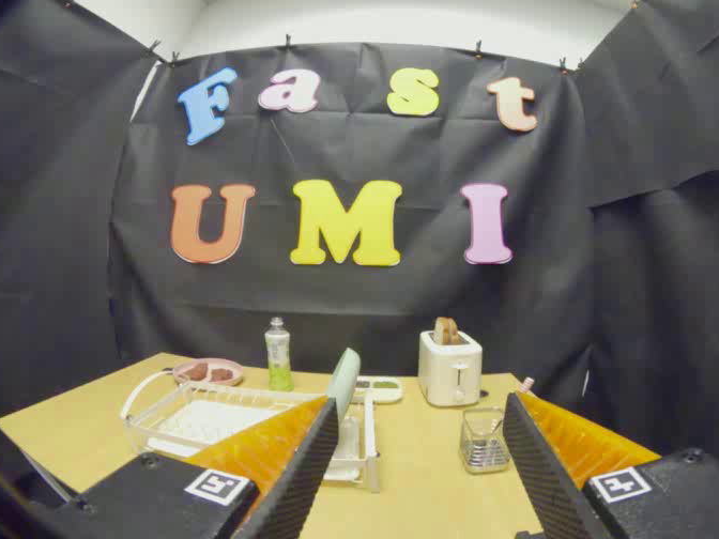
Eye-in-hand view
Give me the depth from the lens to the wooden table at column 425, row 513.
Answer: 32.0 cm
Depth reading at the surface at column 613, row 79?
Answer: 72.6 cm
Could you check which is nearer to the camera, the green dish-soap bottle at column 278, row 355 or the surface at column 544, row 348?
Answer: the green dish-soap bottle at column 278, row 355
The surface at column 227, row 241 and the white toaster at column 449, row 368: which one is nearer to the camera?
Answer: the white toaster at column 449, row 368
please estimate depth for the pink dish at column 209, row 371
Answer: 84.4 cm
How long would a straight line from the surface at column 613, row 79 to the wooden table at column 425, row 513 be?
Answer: 137.6 cm
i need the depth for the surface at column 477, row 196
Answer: 105.2 cm
